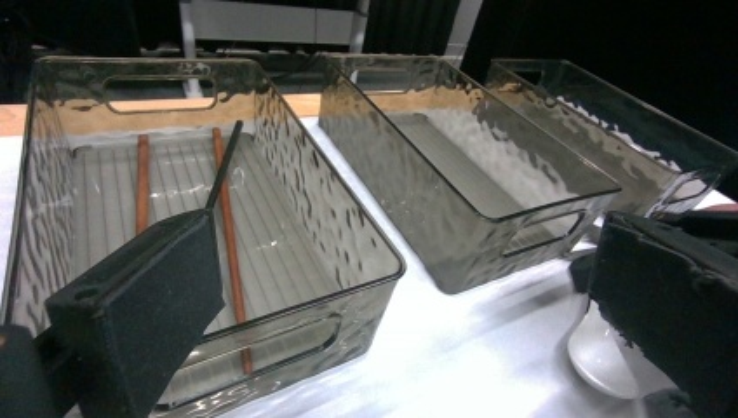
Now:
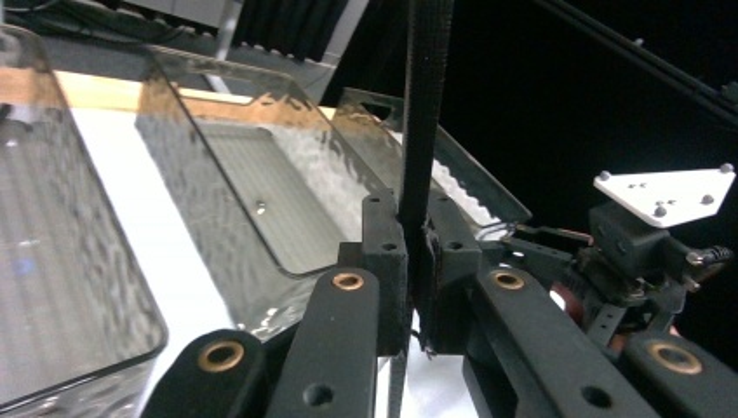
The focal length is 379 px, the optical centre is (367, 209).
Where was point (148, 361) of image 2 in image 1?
[392, 283]
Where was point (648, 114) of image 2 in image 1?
out of view
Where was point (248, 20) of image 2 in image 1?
[373, 28]
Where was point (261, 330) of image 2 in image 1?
[459, 279]
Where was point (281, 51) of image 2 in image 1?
[405, 53]
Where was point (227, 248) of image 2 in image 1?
[417, 209]
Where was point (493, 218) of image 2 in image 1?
[685, 169]
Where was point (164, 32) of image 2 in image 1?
[305, 60]
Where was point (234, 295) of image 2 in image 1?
[428, 251]
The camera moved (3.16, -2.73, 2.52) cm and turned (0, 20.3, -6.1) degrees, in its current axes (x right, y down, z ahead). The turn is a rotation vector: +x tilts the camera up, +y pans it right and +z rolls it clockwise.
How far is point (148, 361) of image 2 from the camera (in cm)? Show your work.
In image 1: (392, 283)
Lens distortion: small
Without the rotation = (392, 283) rotated by (0, -20.3, 6.1) degrees = (246, 281)
Disparity in x = 246 − 148 = 98 px
Pixels from centre = 246 − 367 = -121 px
Depth = (focal length × move right − pixels from centre × move ahead) ÷ disparity = (379 × 3.16 − (-121) × 2.52) ÷ 98 = (1197.64 − (-304.92)) ÷ 98 = 1502.56 ÷ 98 = 15.3 cm
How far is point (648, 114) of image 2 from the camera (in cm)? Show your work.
In image 1: out of view, so can't triangulate
Depth ≈ 98.7 cm
